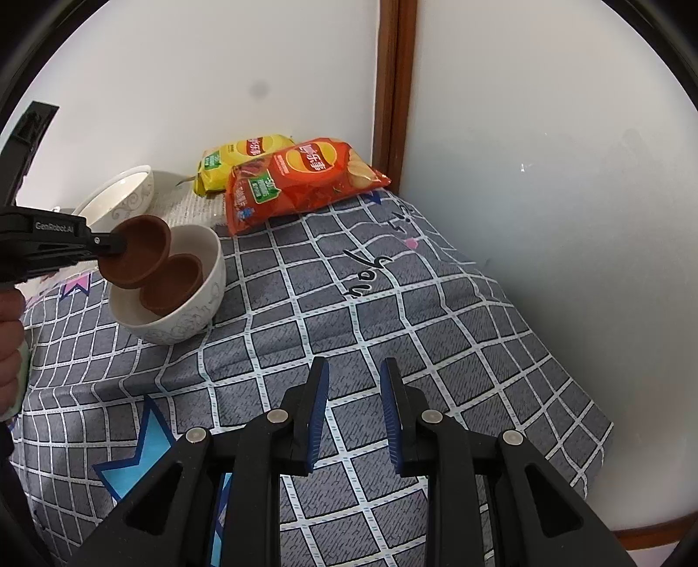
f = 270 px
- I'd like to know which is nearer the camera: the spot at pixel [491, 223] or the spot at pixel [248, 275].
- The spot at pixel [248, 275]
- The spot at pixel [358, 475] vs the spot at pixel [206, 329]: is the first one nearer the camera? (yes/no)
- Yes
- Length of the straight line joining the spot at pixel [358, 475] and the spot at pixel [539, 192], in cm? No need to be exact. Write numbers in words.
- Thirty-four centimetres
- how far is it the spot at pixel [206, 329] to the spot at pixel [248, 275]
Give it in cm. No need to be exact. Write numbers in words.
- Seven centimetres
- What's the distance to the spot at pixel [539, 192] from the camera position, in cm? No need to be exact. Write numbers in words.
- Twenty-five centimetres
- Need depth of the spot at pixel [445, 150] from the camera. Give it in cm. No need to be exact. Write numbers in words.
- Thirty-eight centimetres
